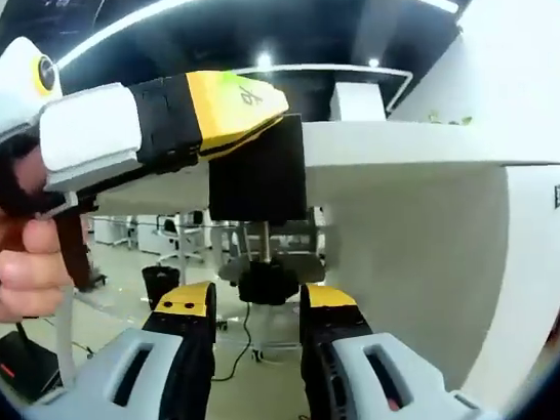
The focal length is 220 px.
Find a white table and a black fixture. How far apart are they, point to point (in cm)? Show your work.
White table: pixel (417, 154), depth ≈ 9.9 cm
Black fixture: pixel (257, 179), depth ≈ 10.6 cm
Gap across the image ≈ 9.1 cm
Depth gap = 10.6 − 9.9 = 0.7 cm
Distance = √(gap across the image² + depth gap²) = √(9.1² + 0.7²) = 9.1 cm
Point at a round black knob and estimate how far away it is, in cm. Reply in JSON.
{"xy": [269, 284], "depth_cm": 10.7}
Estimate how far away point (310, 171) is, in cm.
11.9
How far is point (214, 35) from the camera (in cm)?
247.9
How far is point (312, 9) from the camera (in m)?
2.051
